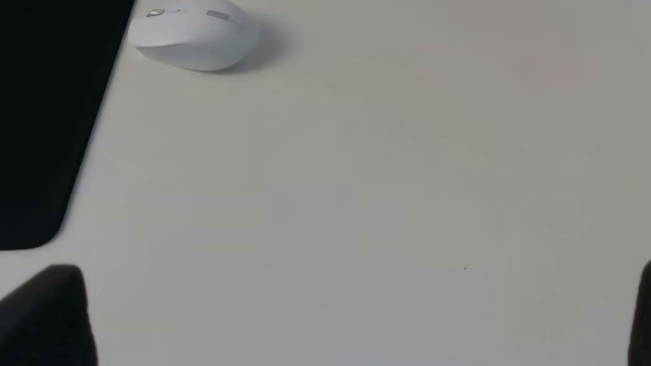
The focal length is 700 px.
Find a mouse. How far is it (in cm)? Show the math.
Position in the image: (207, 32)
Opposite edges: (128, 32), (257, 32)
Apparent span = 257 − 128 = 129 px
Real span ≈ 9.3 cm
Distance = focal length × real span / apparent span = 700 × 9.3 / 129 = 50.5 cm
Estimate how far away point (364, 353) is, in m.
0.38
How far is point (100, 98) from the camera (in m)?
0.50
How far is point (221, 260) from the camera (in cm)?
41.5
